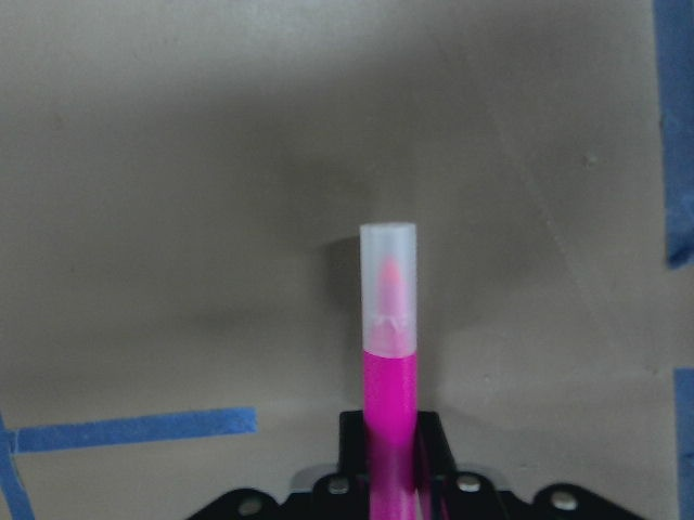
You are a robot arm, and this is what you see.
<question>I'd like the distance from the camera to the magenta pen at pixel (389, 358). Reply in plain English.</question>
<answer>Estimated at 5.4 inches.</answer>
